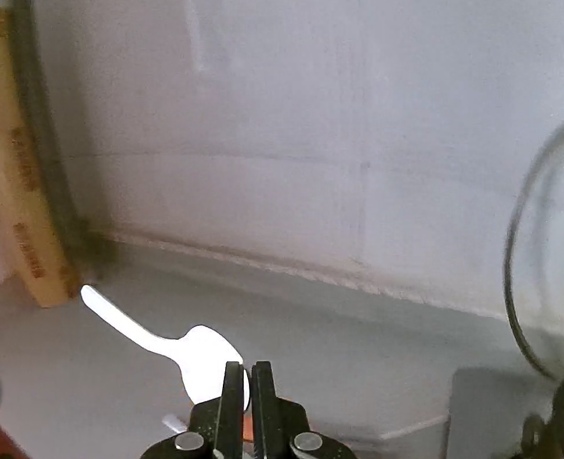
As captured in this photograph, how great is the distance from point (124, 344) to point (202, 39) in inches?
15.57

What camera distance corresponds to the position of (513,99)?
0.937ft

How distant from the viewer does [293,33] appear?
1.121ft

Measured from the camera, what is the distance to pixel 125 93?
0.45 m

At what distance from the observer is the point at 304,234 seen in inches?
17.91

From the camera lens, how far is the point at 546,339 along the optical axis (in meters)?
0.36

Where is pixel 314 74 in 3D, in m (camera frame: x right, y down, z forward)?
(0.038, -0.166, 0.357)

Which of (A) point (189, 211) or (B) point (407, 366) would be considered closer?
(B) point (407, 366)

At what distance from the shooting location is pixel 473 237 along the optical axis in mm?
369

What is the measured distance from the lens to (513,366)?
0.36 metres

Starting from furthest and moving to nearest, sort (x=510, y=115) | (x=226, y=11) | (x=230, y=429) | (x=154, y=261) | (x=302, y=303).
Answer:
(x=154, y=261) > (x=302, y=303) > (x=226, y=11) > (x=510, y=115) > (x=230, y=429)

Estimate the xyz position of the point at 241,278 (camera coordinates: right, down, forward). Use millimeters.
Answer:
(-57, 68, 503)

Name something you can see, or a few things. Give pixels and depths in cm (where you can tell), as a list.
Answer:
- small white spoon (201, 348)
- counter (97, 390): 34.7 cm

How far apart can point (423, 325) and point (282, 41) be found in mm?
370

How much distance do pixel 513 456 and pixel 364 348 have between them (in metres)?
0.22

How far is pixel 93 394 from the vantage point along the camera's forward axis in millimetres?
343

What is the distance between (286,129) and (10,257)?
1.603 feet

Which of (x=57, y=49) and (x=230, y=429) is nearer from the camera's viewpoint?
(x=230, y=429)
